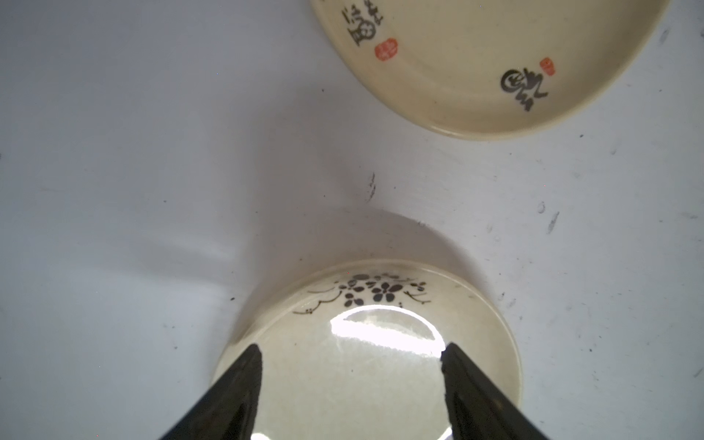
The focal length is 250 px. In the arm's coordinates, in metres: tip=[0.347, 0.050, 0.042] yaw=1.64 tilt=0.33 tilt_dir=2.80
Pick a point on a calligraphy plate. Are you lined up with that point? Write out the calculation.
Calligraphy plate: pixel (355, 332)
Going straight down, the gripper lands at: (342, 312)
Error right in the picture ~ 0.006 m
Error up in the picture ~ -0.011 m
Picture right, in the arm's axes = (cos(yaw), sin(yaw)) = (cos(1.64), sin(1.64)) = (-0.069, 0.998)
Picture up, in the arm's axes = (-sin(yaw), cos(yaw)) = (-0.998, -0.069)
Move = error right * picture right + error up * picture up = 0.006 * (-0.069, 0.998) + (-0.011) * (-0.998, -0.069) = (0.011, 0.007) m
Target = tip + move = (0.347, 0.050) + (0.011, 0.007) = (0.358, 0.057) m
Length of the move = sqrt(0.011**2 + 0.007**2) = 0.013 m
Lined up (within 0.02 m)? 0.013 < 0.02, so yes
